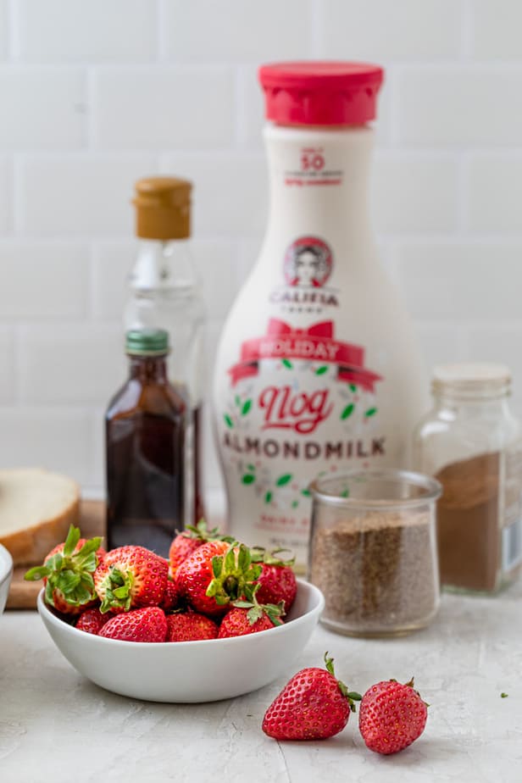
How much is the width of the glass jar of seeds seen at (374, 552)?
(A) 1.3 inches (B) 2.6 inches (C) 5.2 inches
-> B
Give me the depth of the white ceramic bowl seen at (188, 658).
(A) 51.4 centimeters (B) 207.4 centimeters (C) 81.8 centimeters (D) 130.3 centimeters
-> C
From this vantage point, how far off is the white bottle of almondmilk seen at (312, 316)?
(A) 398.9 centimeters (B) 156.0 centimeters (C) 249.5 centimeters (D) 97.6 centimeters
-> D
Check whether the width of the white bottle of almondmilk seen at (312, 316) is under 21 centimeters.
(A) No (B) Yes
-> B
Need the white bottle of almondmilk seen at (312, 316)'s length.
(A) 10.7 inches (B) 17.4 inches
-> A
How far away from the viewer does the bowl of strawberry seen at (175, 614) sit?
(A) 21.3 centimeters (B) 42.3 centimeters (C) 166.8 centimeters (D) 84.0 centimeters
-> D
